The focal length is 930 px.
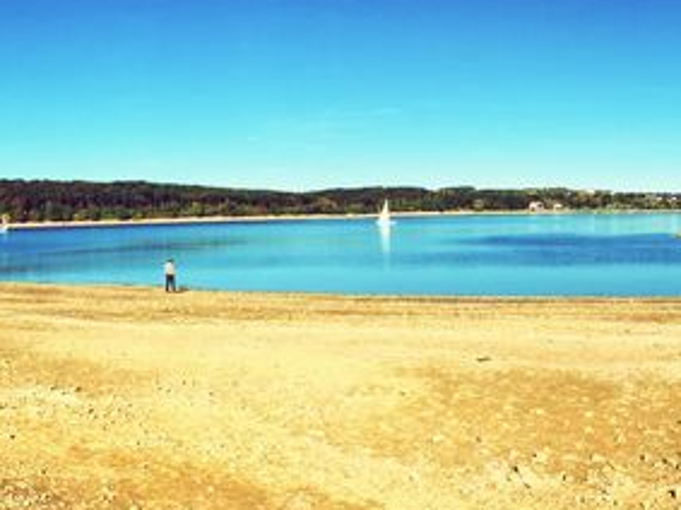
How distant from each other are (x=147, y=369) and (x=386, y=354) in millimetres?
5645

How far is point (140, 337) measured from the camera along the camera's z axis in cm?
2653

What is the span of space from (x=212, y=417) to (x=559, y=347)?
34.5 feet

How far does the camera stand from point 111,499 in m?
13.0

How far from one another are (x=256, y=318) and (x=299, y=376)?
13.5m

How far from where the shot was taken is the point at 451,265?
235ft

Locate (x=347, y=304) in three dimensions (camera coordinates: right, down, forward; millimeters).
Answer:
(294, 2041, 38753)

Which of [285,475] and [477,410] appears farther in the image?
[477,410]

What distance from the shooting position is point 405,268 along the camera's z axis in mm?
69797

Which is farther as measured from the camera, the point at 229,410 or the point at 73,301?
the point at 73,301

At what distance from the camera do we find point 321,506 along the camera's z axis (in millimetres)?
12939

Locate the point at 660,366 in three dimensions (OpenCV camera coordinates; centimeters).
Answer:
(704, 246, 2071)

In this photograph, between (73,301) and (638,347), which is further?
(73,301)

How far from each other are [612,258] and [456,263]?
12.0m

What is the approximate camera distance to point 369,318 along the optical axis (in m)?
32.5

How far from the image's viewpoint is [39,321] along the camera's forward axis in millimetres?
32626

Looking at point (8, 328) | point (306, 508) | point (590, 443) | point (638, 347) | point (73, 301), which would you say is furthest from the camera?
point (73, 301)

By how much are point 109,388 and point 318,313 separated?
15.9 metres

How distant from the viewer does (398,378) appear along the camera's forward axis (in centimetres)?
1961

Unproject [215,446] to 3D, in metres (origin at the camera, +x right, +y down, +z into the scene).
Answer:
(-2.02, 3.09, 15.19)

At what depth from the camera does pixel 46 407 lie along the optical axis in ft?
56.8

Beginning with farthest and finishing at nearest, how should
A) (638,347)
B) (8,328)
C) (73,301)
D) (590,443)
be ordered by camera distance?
(73,301)
(8,328)
(638,347)
(590,443)

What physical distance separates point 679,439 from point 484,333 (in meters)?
12.0
